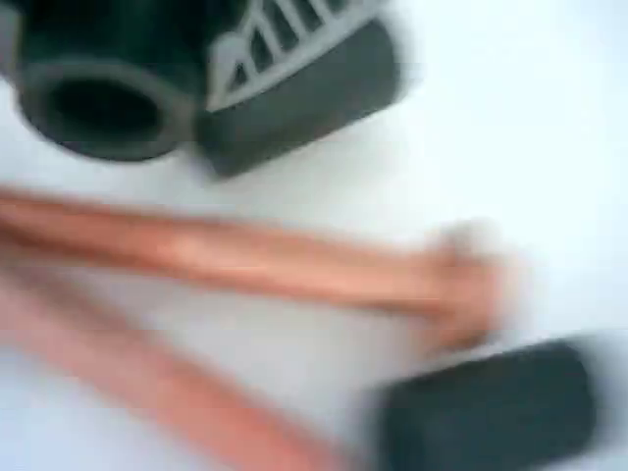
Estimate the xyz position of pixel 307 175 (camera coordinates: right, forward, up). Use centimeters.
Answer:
(-0.6, 15.2, 2.1)

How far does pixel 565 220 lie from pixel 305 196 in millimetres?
86

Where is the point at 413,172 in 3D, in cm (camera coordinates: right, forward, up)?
(2.9, 14.6, 2.1)

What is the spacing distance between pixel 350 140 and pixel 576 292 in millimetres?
92

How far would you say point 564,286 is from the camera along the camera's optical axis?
0.150 metres

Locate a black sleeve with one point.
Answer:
(295,112)

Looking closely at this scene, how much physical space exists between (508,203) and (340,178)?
0.056 meters

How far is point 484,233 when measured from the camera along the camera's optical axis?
14.9 cm

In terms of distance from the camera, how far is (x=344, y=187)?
5.96 inches

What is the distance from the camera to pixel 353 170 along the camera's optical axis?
149 mm

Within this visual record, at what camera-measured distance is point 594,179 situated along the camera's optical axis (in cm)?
13.9

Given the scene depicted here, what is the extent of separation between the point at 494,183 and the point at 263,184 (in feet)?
0.253

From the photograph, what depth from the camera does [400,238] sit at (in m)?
0.154

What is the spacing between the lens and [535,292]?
15.2 centimetres

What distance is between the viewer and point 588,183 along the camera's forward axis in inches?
5.50
